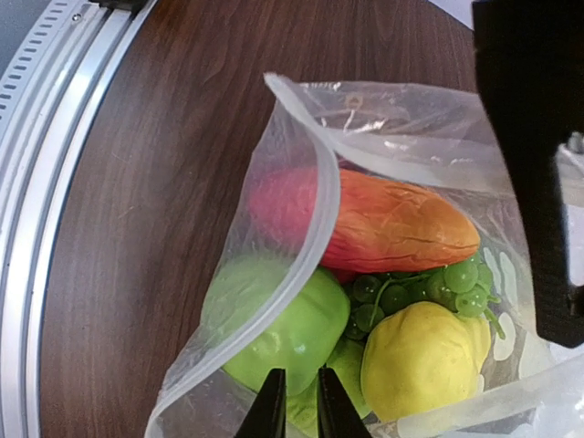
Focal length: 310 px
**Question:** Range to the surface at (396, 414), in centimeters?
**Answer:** 12.4 centimeters.

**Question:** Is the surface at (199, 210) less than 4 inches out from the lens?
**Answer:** No.

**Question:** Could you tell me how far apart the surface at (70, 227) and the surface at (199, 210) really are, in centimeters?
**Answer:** 11.1 centimeters.

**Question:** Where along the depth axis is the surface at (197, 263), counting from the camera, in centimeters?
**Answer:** 23.3 centimeters.

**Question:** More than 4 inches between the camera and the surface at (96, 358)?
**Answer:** Yes.

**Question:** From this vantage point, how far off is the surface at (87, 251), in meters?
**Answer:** 0.205 meters.

